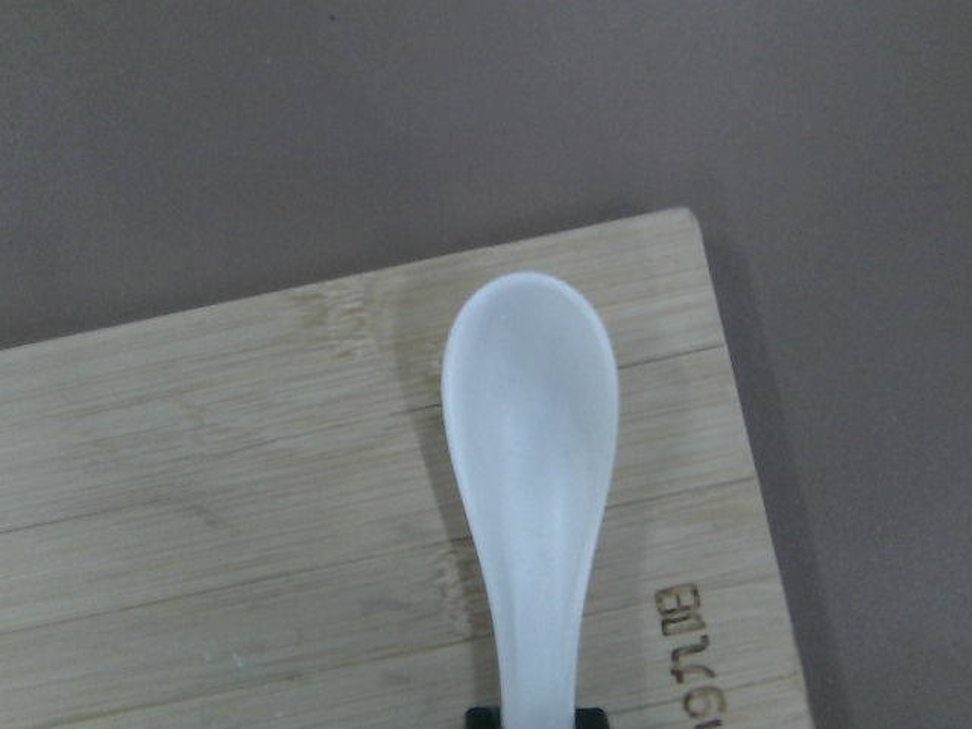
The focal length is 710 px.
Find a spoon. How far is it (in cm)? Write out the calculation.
Pixel: (527, 363)
Edges: (462, 500), (605, 500)
Apparent size = 605 - 462 = 143 px
Real size ~ 3.0 cm
Depth = focal length * real size / apparent size = 710 * 3.0 / 143 = 14.9 cm
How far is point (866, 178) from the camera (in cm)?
18.0
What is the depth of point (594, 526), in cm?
14.8
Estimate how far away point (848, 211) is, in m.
0.180
